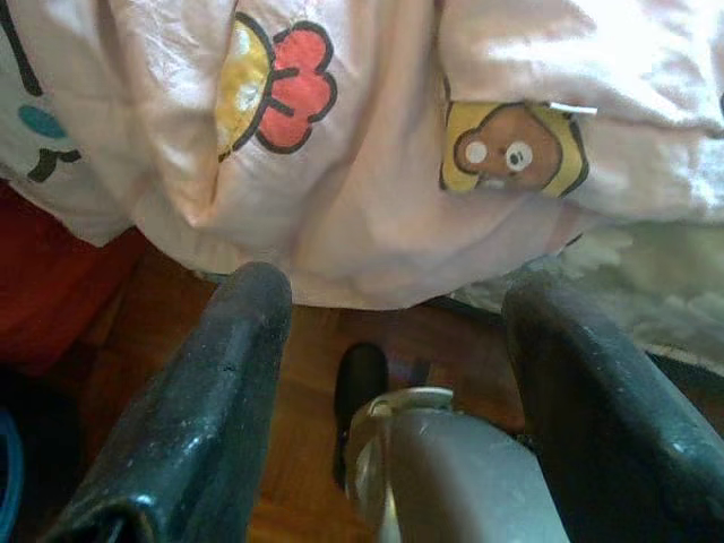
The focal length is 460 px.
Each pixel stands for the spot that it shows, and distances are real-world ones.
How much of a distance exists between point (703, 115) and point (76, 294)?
587 mm

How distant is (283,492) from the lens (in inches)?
24.98

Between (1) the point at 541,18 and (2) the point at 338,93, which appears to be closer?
(1) the point at 541,18

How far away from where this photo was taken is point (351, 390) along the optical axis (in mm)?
617

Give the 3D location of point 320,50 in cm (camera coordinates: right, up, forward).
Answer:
(-2.0, 10.6, 21.3)

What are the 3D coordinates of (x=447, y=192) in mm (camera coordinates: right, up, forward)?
(44, 42, 236)

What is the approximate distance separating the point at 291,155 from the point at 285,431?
0.507 meters

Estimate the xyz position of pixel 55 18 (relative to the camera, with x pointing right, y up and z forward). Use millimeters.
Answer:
(-152, 128, 224)

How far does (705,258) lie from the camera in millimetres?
265

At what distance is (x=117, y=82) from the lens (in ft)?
0.765

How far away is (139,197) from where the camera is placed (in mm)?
286

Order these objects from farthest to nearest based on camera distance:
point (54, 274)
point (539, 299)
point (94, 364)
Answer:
1. point (94, 364)
2. point (54, 274)
3. point (539, 299)

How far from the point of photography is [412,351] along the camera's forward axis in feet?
2.185

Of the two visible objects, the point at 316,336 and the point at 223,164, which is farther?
the point at 316,336

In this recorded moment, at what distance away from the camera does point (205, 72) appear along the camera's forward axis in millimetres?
220

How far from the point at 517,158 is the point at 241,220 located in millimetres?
144

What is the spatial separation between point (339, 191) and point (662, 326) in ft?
0.874

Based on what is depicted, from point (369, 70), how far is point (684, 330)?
297mm

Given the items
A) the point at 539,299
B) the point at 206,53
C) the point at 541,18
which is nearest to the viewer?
the point at 539,299

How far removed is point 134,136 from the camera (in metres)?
0.247

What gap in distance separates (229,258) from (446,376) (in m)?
0.435

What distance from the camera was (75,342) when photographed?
0.632 m

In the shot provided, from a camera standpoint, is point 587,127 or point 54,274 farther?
point 54,274
